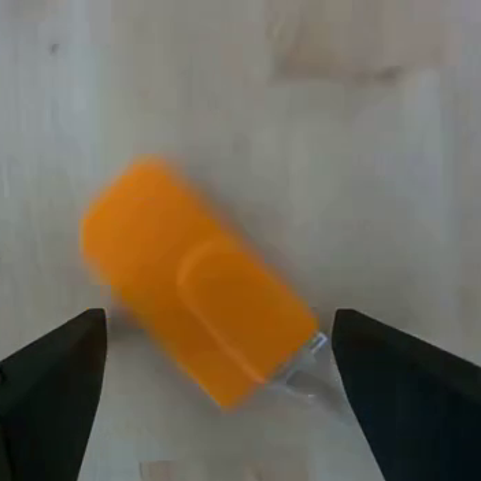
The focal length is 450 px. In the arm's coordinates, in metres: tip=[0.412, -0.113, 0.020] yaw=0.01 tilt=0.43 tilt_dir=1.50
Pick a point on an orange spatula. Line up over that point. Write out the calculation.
Orange spatula: at (229, 321)
Spot straight below the gripper: (221, 328)
Error right in the image ≈ 0.002 m
Error up in the image ≈ 0.002 m
Image right, in the arm's axes = (cos(yaw), sin(yaw)) = (cos(0.01), sin(0.01)) = (1.000, 0.010)
Image up, in the arm's axes = (-sin(yaw), cos(yaw)) = (-0.010, 1.000)
Move = error right * image right + error up * image up = 0.002 * (1.000, 0.010) + 0.002 * (-0.010, 1.000) = (0.002, 0.002) m
New position = tip + move = (0.412, -0.113) + (0.002, 0.002) = (0.414, -0.111) m
Distance to move = sqrt(0.002^2 + 0.002^2) = 0.003 m
Lined up before moving (within 0.02 m)? 0.003 < 0.02, so yes
